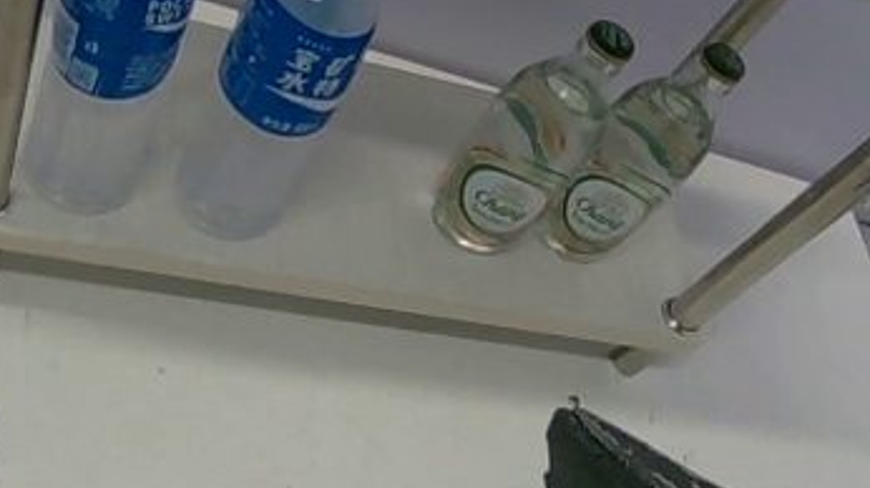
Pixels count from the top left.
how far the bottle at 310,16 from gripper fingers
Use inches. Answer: around 13.1 inches
